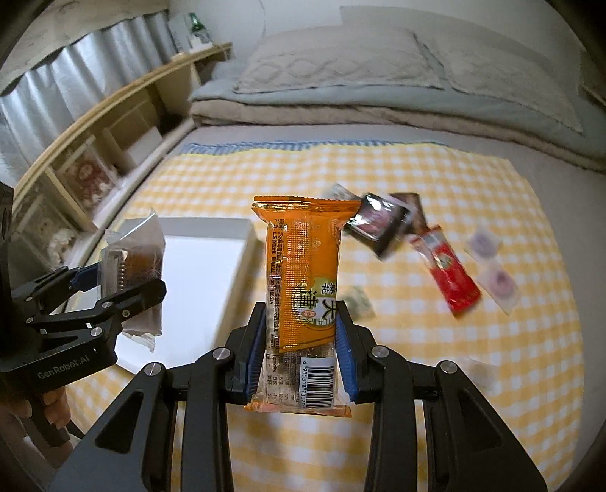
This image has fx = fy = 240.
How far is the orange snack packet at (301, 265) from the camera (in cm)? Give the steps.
Real size ~ 7.7 cm
Endpoints: (297, 349), (306, 198)
Apparent size = sqrt((306 - 297)**2 + (349 - 198)**2) = 151 px
Distance = focal length * real size / apparent size = 240 * 7.7 / 151 = 12.2 cm
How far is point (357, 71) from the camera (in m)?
0.56
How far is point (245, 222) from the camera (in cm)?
36.3
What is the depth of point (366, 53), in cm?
54.5
